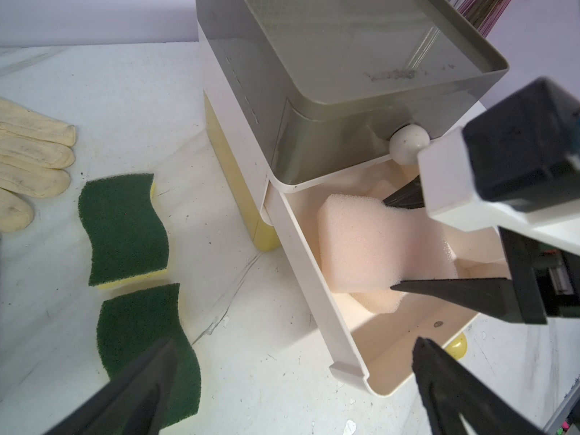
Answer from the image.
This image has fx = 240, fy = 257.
Determine whether the spot at x=533, y=169 or the pulled-out drawer seen at x=332, y=331 is closer to the camera.
1. the pulled-out drawer seen at x=332, y=331
2. the spot at x=533, y=169
2
Report the point-to-point distance between the pulled-out drawer seen at x=332, y=331 and the spot at x=139, y=225.
1. 126.1 centimetres
2. 22.2 centimetres
3. 70.7 centimetres
4. 39.7 centimetres
2
How far is the spot at x=139, y=225 from me, looking through this camera?
1. 15.2 centimetres
2. 26.8 centimetres
2
Of the spot at x=54, y=352 and the spot at x=446, y=157, which lies nearer to the camera?
1. the spot at x=54, y=352
2. the spot at x=446, y=157
2
What distance separates the spot at x=85, y=299 from the camera?
1. 38.5 centimetres
2. 25.1 centimetres
3. 58.9 centimetres
4. 90.2 centimetres
2
How far is the spot at x=446, y=157 from the spot at x=54, y=352?
1. 33.5 centimetres
2. 17.4 centimetres
1
Camera distance of the spot at x=45, y=363?
1. 7.8 centimetres
2. 13.3 centimetres
3. 22.5 centimetres
3
